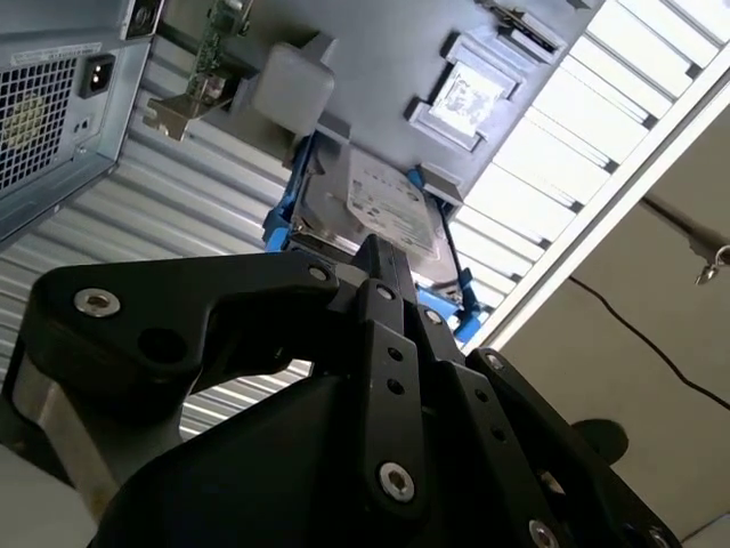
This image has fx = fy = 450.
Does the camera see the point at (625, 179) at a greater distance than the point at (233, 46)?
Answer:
yes
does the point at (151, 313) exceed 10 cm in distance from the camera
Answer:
no
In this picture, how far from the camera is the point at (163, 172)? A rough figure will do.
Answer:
35 cm
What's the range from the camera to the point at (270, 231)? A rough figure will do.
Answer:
20 cm
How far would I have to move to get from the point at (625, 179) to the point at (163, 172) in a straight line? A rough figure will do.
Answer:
37 cm
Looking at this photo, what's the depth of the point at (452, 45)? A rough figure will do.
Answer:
29 cm
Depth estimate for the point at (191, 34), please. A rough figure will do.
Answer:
30 cm
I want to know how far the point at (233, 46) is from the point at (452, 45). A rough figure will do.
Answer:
14 cm
